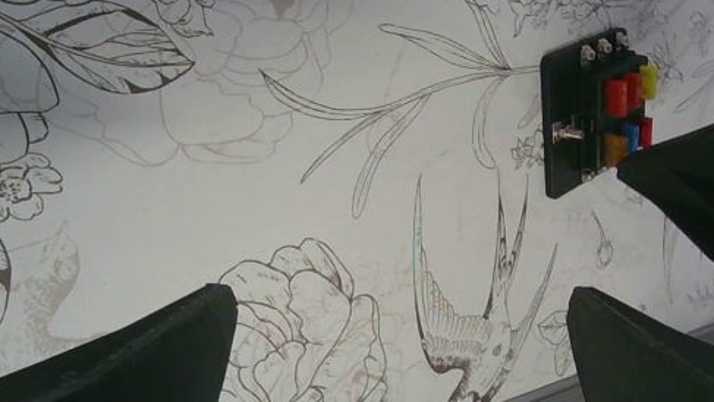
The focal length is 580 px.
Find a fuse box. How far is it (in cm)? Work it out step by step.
Pixel: (597, 82)
Opposite edges: (596, 35), (602, 170)
Size in pixels = √((602 - 596)² + (170 - 35)²) = 135 px
True size ≈ 7.6 cm
Depth = focal length × true size / size in pixels = 580 × 7.6 / 135 = 32.7 cm
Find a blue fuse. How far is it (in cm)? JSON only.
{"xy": [632, 131], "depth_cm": 32.6}
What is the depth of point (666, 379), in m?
0.093
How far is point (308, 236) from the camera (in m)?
0.250
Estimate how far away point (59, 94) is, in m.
0.177
